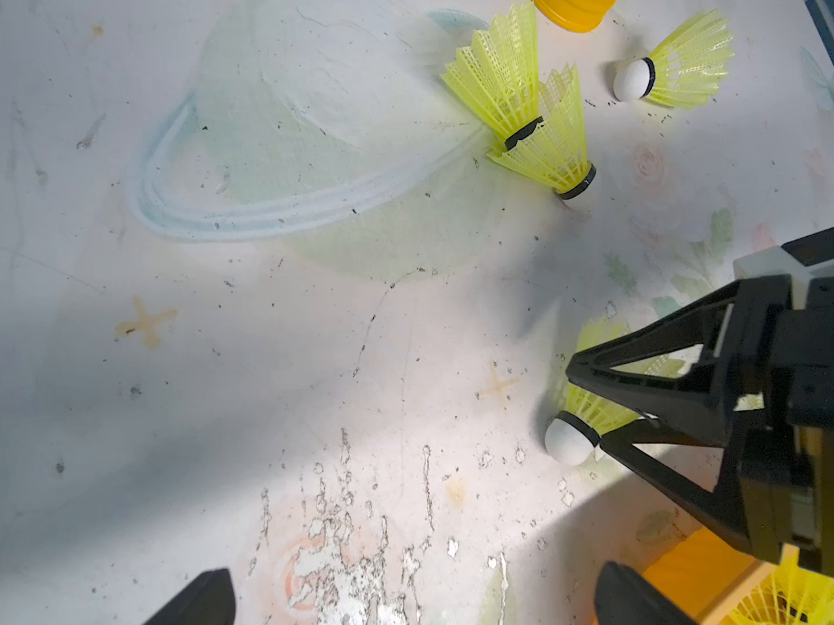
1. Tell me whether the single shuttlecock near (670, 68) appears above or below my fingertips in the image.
Above.
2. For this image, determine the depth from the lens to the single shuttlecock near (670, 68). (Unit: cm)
30.7 centimetres.
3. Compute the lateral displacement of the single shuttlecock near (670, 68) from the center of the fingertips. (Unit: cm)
20.3 centimetres to the right.
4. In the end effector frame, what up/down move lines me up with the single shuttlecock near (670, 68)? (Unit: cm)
13.8 centimetres up.
